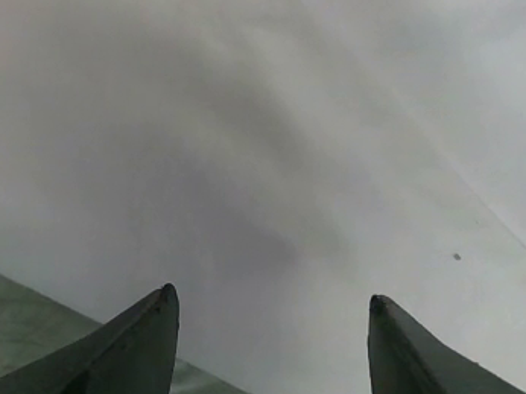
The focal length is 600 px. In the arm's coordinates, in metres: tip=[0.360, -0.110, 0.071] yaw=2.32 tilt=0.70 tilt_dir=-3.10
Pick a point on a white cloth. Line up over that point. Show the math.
White cloth: at (283, 90)
Going straight down, the gripper lands at: (193, 231)
Gap right in the image ≈ 0.032 m
Gap up in the image ≈ 0.044 m
Image right, in the arm's axes = (cos(yaw), sin(yaw)) = (cos(2.32), sin(2.32)) = (-0.681, 0.732)
Image up, in the arm's axes = (-sin(yaw), cos(yaw)) = (-0.732, -0.681)
Move = gap right × image right + gap up × image up = 0.032 × (-0.681, 0.732) + 0.044 × (-0.732, -0.681) = (-0.054, -0.007) m
New position = tip + move = (0.360, -0.110) + (-0.054, -0.007) = (0.306, -0.117) m
Length of the move = √((-0.054)² + (-0.007)²) = 0.054 m
Lined up already (within 0.02 m)? 0.054 ≥ 0.02, so no
